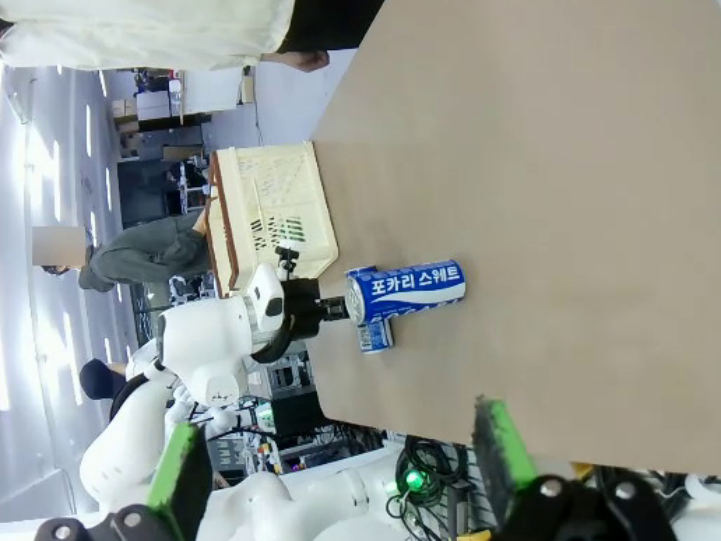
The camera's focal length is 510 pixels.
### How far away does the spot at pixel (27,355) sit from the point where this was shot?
3373 millimetres

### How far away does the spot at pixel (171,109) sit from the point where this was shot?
5034 millimetres

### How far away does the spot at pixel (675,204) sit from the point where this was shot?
303 millimetres

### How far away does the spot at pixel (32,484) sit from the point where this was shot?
2728 millimetres

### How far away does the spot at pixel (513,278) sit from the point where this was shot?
491 millimetres

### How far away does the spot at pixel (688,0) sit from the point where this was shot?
250 millimetres

